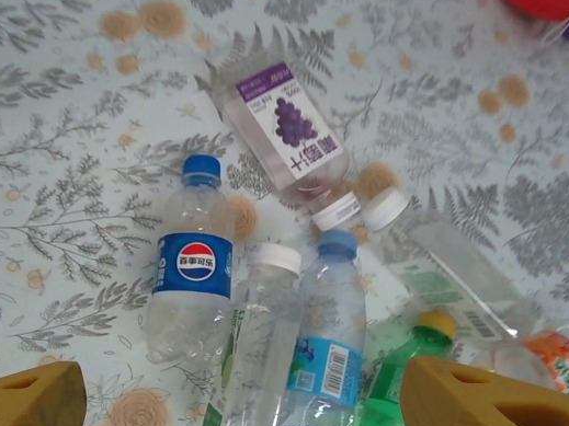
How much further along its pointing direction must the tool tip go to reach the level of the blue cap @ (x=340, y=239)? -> 244 mm along the approach axis.
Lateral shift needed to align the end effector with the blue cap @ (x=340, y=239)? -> 82 mm right.
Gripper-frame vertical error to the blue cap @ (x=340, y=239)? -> Go 93 mm down.
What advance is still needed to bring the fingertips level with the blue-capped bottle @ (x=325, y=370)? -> About 145 mm.
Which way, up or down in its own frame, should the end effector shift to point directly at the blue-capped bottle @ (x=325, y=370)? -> Go down.
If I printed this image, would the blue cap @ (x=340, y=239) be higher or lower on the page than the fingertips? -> The blue cap @ (x=340, y=239) is higher in the image.
